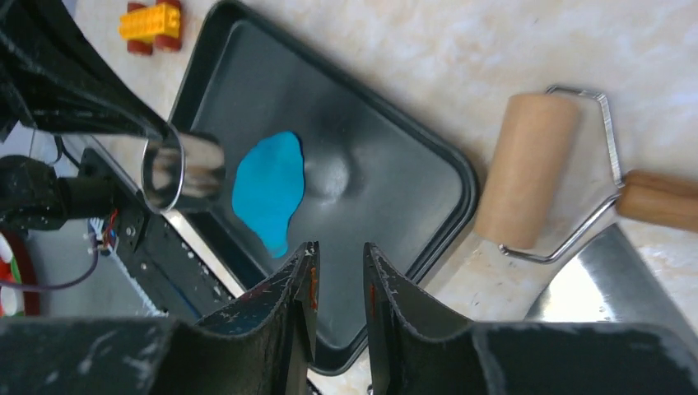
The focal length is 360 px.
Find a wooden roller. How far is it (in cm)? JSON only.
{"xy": [658, 201], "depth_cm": 18.8}
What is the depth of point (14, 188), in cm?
41.5
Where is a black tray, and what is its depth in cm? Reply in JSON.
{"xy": [391, 197], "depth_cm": 30.3}
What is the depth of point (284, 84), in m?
0.358
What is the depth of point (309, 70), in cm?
34.1
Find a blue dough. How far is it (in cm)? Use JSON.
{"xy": [270, 181], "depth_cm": 37.3}
